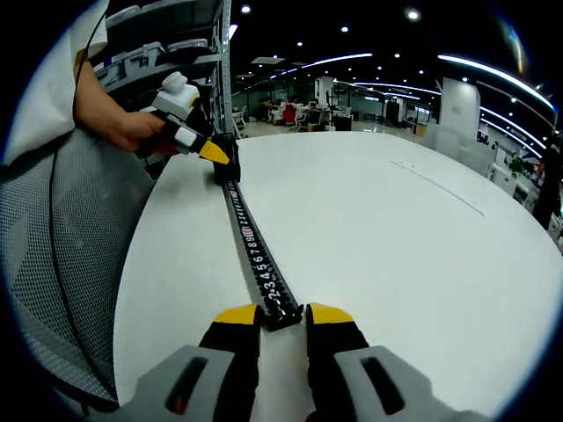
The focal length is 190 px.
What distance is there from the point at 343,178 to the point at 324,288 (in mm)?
236

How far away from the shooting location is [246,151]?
1.623ft

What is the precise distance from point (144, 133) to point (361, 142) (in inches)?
26.33

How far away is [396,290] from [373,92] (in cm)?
694.5

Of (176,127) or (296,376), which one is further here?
(176,127)

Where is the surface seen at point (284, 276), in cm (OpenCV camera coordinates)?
(0.0, 5.1, 15.4)

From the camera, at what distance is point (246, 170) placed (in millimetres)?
369

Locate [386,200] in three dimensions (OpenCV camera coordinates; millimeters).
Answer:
(161, -28, 262)

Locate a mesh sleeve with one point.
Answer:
(70,220)

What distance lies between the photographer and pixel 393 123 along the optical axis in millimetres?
4911

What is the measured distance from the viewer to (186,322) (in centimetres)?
11.3

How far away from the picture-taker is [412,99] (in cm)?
417.6

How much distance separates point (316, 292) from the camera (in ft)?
0.459

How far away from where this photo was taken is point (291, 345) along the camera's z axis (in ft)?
0.339

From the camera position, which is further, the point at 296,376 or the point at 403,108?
the point at 403,108

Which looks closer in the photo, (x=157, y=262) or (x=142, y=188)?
(x=157, y=262)

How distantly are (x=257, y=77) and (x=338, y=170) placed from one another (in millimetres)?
6558

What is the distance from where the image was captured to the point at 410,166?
41.7cm
